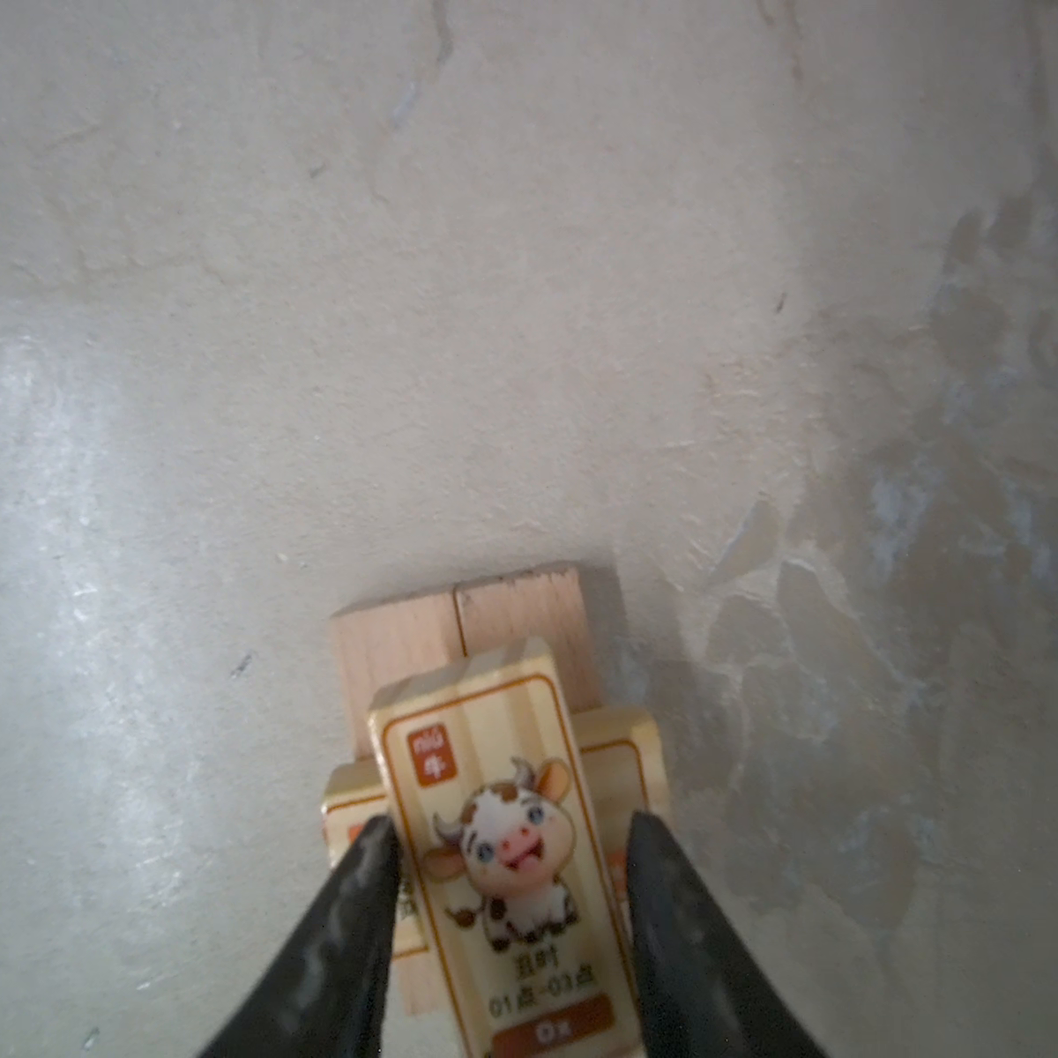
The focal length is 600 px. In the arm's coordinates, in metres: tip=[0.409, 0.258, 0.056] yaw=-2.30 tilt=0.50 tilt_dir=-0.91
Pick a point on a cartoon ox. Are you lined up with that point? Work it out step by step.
Cartoon ox: at (517, 853)
Spot straight below the gripper: (507, 861)
Gap right in the picture ≈ 0.000 m
Gap up in the picture ≈ 0.004 m
Picture right, in the arm's axes = (cos(yaw), sin(yaw)) = (cos(-2.30), sin(-2.30)) = (-0.666, -0.746)
Picture up, in the arm's axes = (-sin(yaw), cos(yaw)) = (0.746, -0.666)
Move = gap right × picture right + gap up × picture up = 0.000 × (-0.666, -0.746) + 0.004 × (0.746, -0.666) = (0.003, -0.003) m
Target = tip + move = (0.409, 0.258) + (0.003, -0.003) = (0.412, 0.255) m
Length of the move = √(0.003² + (-0.003)²) = 0.004 m
Lined up (within 0.02 m)? 0.004 < 0.02, so yes
